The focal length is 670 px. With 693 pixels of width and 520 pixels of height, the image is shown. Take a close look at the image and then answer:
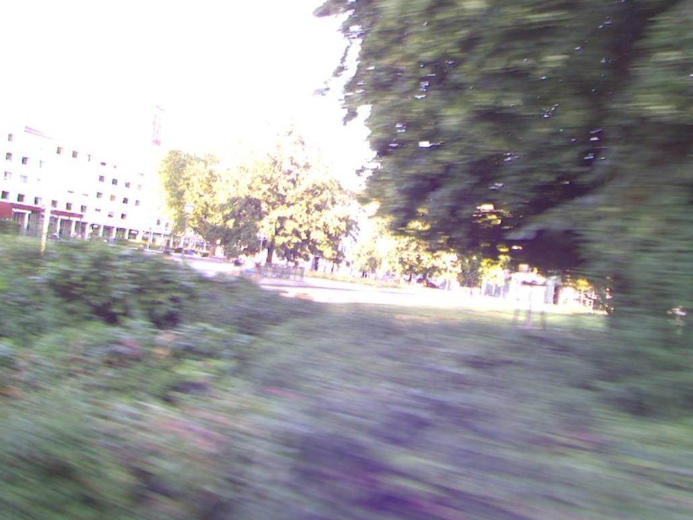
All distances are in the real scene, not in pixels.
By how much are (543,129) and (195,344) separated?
10.0 feet

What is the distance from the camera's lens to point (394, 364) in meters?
4.53

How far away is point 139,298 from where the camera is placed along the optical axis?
6.24 metres

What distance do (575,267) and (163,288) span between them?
308 inches

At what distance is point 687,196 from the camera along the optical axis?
4.66 m

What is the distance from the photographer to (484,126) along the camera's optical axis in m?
5.06

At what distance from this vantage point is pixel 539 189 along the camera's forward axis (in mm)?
7268

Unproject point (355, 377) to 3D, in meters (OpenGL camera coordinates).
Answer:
(0.05, -0.68, -4.01)

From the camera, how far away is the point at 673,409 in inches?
142

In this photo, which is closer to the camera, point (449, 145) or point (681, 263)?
point (681, 263)

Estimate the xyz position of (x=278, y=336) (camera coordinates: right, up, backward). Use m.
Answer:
(-0.56, -0.60, -5.44)

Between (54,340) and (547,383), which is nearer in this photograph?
(547,383)

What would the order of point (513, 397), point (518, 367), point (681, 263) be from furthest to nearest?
1. point (518, 367)
2. point (681, 263)
3. point (513, 397)

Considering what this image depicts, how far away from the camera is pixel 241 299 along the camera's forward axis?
6.42 m

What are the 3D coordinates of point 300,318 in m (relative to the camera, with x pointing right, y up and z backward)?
(-0.42, -0.51, -5.97)

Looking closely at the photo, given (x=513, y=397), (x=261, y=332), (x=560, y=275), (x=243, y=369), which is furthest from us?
(x=560, y=275)

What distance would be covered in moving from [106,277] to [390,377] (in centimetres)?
312

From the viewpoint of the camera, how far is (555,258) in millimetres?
10614

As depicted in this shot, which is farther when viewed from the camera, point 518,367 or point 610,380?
point 518,367

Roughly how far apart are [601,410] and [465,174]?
4365 mm

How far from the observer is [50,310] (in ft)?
18.1

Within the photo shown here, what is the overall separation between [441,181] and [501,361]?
4.26 metres

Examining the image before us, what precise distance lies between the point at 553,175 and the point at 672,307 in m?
3.26
